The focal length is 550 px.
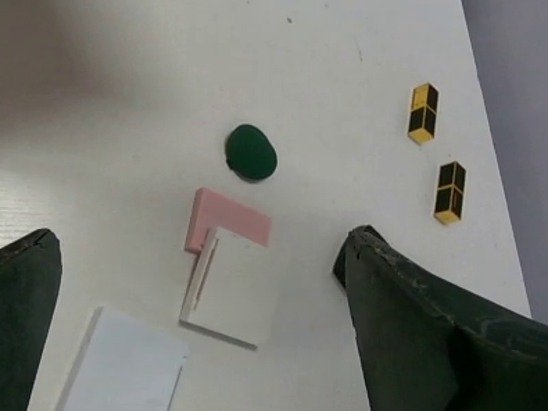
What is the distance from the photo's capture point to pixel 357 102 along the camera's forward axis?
619mm

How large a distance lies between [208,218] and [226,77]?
5.60 inches

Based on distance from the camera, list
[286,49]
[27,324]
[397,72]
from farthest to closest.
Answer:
[397,72]
[286,49]
[27,324]

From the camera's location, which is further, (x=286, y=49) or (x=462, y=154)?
(x=462, y=154)

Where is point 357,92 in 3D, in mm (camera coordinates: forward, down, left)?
(623, -128, -93)

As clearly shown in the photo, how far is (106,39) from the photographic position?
417 millimetres

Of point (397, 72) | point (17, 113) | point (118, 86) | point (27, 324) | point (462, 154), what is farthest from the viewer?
point (462, 154)

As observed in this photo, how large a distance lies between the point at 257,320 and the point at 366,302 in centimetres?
31.7

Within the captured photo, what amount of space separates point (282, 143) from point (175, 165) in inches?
4.96

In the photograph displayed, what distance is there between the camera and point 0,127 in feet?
1.140

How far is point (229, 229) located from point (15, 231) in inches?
6.62

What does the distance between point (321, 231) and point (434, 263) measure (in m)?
0.183

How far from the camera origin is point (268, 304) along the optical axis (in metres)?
0.446

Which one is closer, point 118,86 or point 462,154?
point 118,86

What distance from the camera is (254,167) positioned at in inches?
19.00

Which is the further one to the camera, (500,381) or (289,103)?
(289,103)

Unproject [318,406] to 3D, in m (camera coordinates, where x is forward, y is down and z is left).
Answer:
(0.481, 0.172, -0.037)

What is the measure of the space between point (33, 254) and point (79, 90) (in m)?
0.298

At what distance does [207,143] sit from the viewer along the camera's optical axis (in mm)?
463

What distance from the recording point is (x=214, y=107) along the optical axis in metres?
0.477

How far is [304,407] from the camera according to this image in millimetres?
470

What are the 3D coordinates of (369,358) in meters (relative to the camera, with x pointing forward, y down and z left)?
(0.129, 0.035, -0.022)

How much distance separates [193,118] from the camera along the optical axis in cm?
45.8
